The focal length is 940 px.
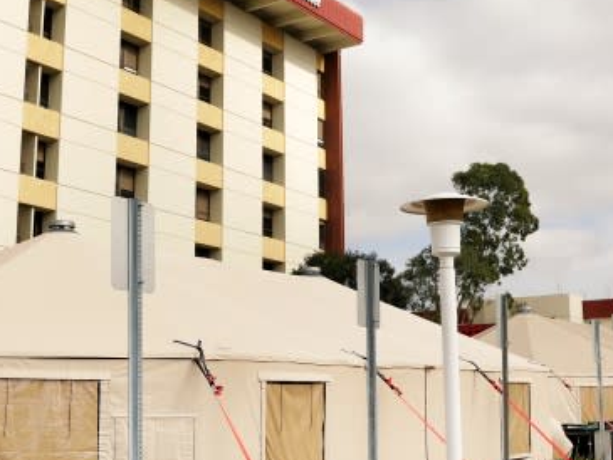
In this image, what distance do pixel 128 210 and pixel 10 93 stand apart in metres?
28.1

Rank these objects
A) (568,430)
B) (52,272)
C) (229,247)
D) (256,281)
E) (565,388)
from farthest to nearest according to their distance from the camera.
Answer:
(229,247)
(565,388)
(568,430)
(256,281)
(52,272)

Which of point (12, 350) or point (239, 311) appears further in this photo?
point (239, 311)

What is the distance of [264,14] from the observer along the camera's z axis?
45.2 meters

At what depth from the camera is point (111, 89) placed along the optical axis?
118ft

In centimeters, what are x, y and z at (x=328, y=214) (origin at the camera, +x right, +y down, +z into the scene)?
(105, -81, 4805)

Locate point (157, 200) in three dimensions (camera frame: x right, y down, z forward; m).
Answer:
(-5.99, -1.18, 37.02)

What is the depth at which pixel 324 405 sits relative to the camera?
35.6ft

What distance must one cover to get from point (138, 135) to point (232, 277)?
25.4 meters

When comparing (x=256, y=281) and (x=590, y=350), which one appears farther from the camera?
(x=590, y=350)

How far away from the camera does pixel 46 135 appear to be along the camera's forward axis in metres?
33.2

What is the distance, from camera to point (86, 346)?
30.3 feet

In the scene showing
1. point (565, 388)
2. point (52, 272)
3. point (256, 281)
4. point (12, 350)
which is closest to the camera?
point (12, 350)

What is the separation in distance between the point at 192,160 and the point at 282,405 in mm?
29819

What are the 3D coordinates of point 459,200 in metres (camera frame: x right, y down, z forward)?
(1.42, -0.28, 9.00)

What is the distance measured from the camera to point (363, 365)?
449 inches

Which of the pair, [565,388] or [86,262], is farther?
[565,388]

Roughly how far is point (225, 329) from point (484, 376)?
5477 mm

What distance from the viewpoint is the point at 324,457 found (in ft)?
35.1

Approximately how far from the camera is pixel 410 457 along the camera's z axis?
12277 mm

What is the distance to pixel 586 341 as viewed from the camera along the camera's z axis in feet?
84.1

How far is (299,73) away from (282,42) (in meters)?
1.86

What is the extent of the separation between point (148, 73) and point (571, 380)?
2198 centimetres
